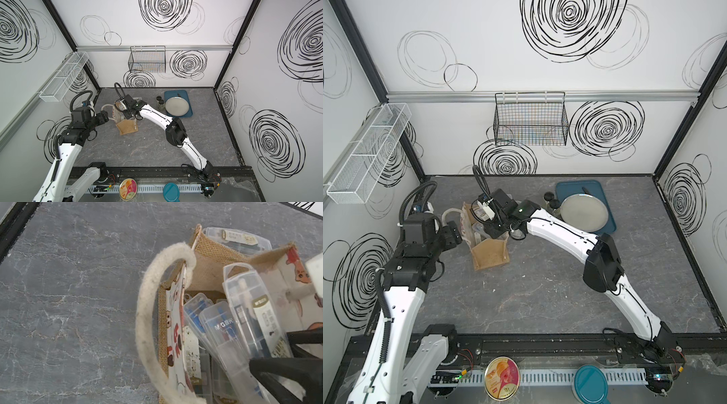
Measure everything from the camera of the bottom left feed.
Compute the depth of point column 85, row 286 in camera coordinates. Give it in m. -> Estimated at 0.364 m.
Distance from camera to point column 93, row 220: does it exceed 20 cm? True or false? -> True
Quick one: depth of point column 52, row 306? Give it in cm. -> Its depth is about 34.4 cm.
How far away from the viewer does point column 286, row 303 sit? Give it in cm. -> Around 29.1 cm.
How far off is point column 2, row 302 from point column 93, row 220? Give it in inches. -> 7.1 in
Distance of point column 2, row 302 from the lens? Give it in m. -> Its depth is about 0.332 m.
